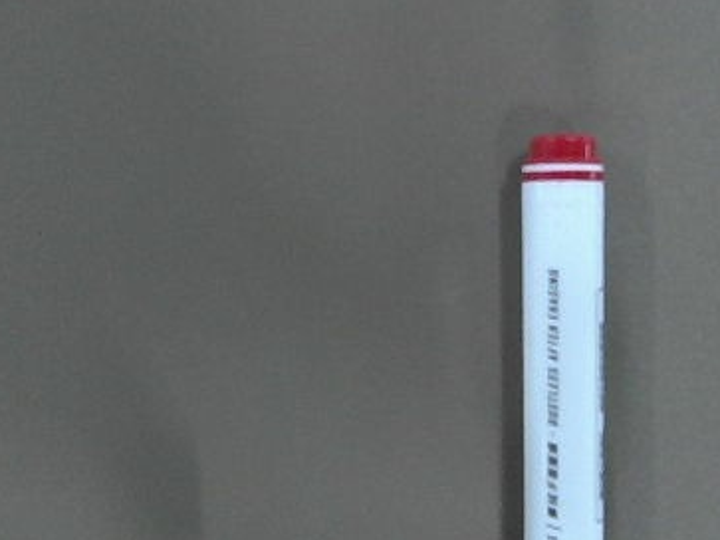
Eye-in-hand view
How far is point (195, 354) from me, looking through this camera?

Maybe 19.3 cm.

Give me the range from the camera to point (405, 475).

19.1 cm or so.

Depth to point (197, 457), please.

Depth: 19.5 cm.

How far is point (365, 183) from point (197, 457)?

That's roughly 6.6 cm.

